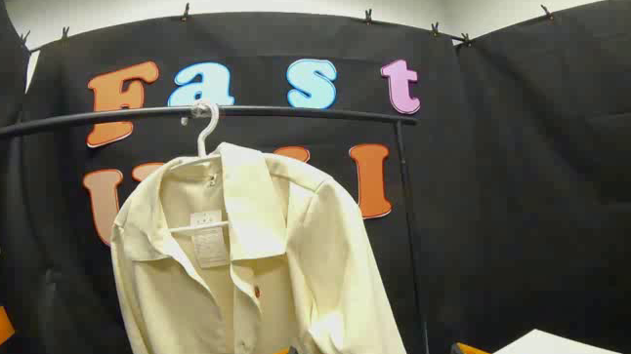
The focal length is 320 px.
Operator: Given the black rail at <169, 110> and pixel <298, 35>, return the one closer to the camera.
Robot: The black rail at <169, 110>
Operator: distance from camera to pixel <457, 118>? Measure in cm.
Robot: 137 cm
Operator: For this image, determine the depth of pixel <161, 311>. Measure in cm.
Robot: 37 cm
